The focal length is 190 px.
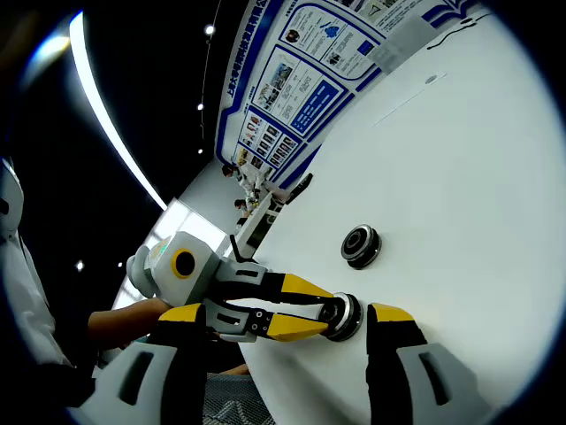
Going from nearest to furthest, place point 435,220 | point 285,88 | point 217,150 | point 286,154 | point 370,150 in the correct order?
point 435,220, point 370,150, point 285,88, point 286,154, point 217,150

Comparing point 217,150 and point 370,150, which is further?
point 217,150

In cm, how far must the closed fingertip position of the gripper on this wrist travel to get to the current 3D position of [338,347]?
6.1

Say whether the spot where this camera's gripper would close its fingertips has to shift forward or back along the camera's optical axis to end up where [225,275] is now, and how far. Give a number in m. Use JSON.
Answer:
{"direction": "forward", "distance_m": 0.059}

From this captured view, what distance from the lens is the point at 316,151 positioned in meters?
2.83

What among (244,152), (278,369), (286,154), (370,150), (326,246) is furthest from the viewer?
(244,152)

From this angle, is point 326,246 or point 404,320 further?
point 326,246

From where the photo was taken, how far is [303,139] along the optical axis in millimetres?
2726

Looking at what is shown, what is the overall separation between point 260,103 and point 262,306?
9.445ft

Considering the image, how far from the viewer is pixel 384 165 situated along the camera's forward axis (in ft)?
0.82

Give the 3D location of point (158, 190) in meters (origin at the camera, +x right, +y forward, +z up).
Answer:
(-2.832, 3.419, 0.634)

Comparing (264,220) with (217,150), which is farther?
(217,150)

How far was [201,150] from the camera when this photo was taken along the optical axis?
144.05 inches

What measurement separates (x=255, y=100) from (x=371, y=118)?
8.494ft

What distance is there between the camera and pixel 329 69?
158.0 centimetres

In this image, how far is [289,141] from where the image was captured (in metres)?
2.89

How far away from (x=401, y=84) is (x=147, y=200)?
14.198 feet

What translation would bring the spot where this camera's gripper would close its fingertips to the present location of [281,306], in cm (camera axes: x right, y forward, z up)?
(-1.1, 13.6, -7.0)

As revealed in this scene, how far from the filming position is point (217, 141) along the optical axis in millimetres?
3756

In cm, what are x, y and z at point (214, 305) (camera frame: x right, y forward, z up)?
(-7.0, 15.8, -8.4)

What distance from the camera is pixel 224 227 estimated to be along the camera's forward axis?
13.635 feet

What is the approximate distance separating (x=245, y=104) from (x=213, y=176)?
2275 mm

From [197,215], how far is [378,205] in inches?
172.69

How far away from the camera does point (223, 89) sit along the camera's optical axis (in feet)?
7.95

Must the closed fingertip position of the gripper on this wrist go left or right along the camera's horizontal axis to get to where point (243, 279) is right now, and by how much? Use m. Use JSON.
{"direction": "left", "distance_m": 0.047}

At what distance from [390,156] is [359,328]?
246 mm

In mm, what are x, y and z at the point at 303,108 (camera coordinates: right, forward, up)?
(236, 2233, 1516)
